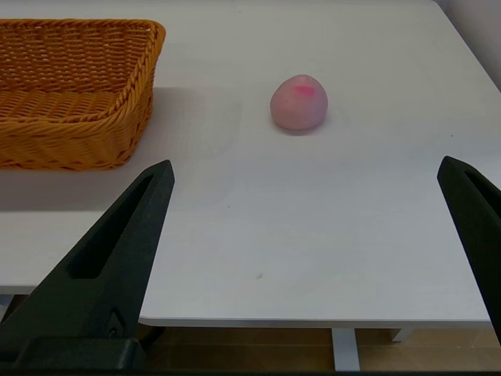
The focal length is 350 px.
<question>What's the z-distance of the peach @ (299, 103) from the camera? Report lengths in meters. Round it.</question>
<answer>The range from the camera to the peach @ (299, 103) is 0.36 m.</answer>
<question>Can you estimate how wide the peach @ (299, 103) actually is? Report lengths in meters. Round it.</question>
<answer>The true width of the peach @ (299, 103) is 0.06 m.</answer>
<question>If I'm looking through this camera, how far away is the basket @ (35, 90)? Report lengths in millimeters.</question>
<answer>The basket @ (35, 90) has a depth from the camera of 431 mm.</answer>
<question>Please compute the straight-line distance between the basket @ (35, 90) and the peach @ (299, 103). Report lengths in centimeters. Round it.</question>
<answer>As the crow flies, the basket @ (35, 90) to the peach @ (299, 103) is 33 cm.</answer>
